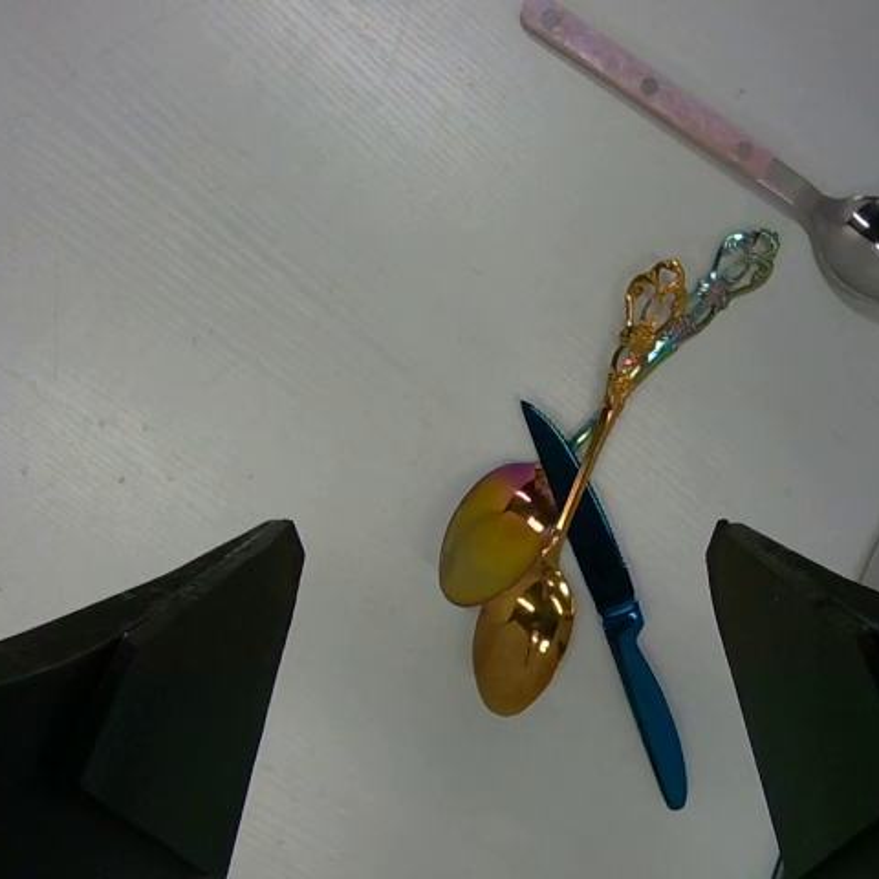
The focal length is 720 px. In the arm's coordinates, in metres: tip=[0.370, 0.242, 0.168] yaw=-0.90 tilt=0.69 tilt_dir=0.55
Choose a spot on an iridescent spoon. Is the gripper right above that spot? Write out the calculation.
Iridescent spoon: pixel (488, 531)
Where the gripper would land: (467, 420)
Gap right in the image ≈ 0.007 m
Gap up in the image ≈ -0.044 m
Image right, in the arm's axes = (cos(yaw), sin(yaw)) = (cos(-0.90), sin(-0.90)) = (0.622, -0.783)
Image up, in the arm's axes = (-sin(yaw), cos(yaw)) = (0.783, 0.622)
Move = gap right × image right + gap up × image up = 0.007 × (0.622, -0.783) + (-0.044) × (0.783, 0.622) = (-0.030, -0.033) m
Goal = tip + move = (0.370, 0.242) + (-0.030, -0.033) = (0.340, 0.209) m
Distance to move = √((-0.030)² + (-0.033)²) = 0.045 m
Lined up (within 0.02 m)? 0.045 ≥ 0.02, so no
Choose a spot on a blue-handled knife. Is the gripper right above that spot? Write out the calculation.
Blue-handled knife: pixel (643, 696)
Where the gripper would land: (467, 420)
Gap right in the image ≈ 0.081 m
Gap up in the image ≈ -0.133 m
Image right, in the arm's axes = (cos(yaw), sin(yaw)) = (cos(-0.90), sin(-0.90)) = (0.622, -0.783)
Image up, in the arm's axes = (-sin(yaw), cos(yaw)) = (0.783, 0.622)
Move = gap right × image right + gap up × image up = 0.081 × (0.622, -0.783) + (-0.133) × (0.783, 0.622) = (-0.054, -0.146) m
Goal = tip + move = (0.370, 0.242) + (-0.054, -0.146) = (0.316, 0.096) m
Distance to move = √((-0.054)² + (-0.146)²) = 0.156 m
Lined up (within 0.02 m)? 0.156 ≥ 0.02, so no
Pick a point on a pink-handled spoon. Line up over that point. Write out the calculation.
Pink-handled spoon: pixel (744, 156)
Where the gripper would land: (467, 420)
Gap right in the image ≈ 0.115 m
Gap up in the image ≈ 0.108 m
Image right, in the arm's axes = (cos(yaw), sin(yaw)) = (cos(-0.90), sin(-0.90)) = (0.622, -0.783)
Image up, in the arm's axes = (-sin(yaw), cos(yaw)) = (0.783, 0.622)
Move = gap right × image right + gap up × image up = 0.115 × (0.622, -0.783) + 0.108 × (0.783, 0.622) = (0.156, -0.023) m
Goal = tip + move = (0.370, 0.242) + (0.156, -0.023) = (0.526, 0.219) m
Distance to move = √(0.156² + (-0.023)²) = 0.158 m
Lined up before moving (within 0.02 m)? 0.158 ≥ 0.02, so no
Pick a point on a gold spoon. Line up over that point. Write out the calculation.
Gold spoon: pixel (533, 632)
Where the gripper would land: (467, 420)
Gap right in the image ≈ 0.027 m
Gap up in the image ≈ -0.090 m
Image right, in the arm's axes = (cos(yaw), sin(yaw)) = (cos(-0.90), sin(-0.90)) = (0.622, -0.783)
Image up, in the arm's axes = (-sin(yaw), cos(yaw)) = (0.783, 0.622)
Move = gap right × image right + gap up × image up = 0.027 × (0.622, -0.783) + (-0.090) × (0.783, 0.622) = (-0.054, -0.077) m
Goal = tip + move = (0.370, 0.242) + (-0.054, -0.077) = (0.316, 0.165) m
Distance to move = √((-0.054)² + (-0.077)²) = 0.094 m
Lined up before moving (within 0.02 m)? 0.094 ≥ 0.02, so no
